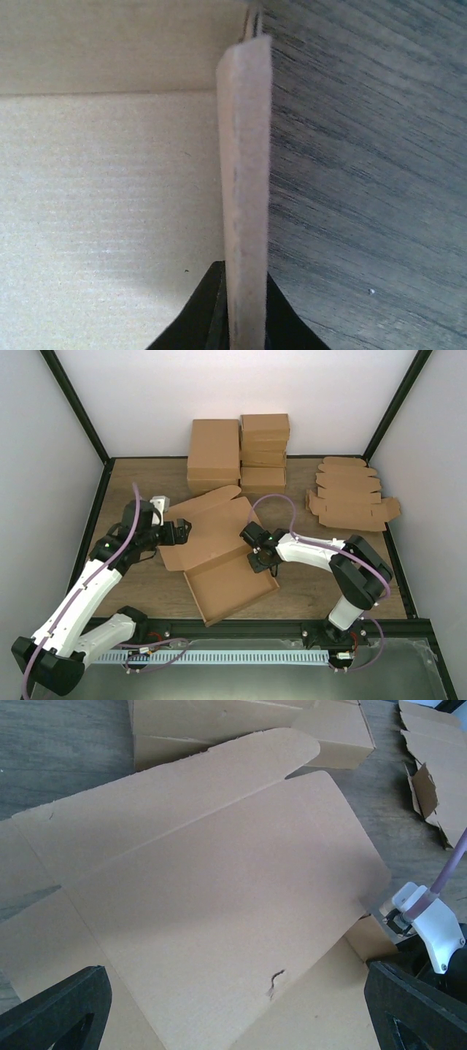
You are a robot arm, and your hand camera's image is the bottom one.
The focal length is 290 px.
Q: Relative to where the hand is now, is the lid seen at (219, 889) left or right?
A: Left.
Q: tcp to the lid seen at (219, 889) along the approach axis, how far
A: 15 cm.
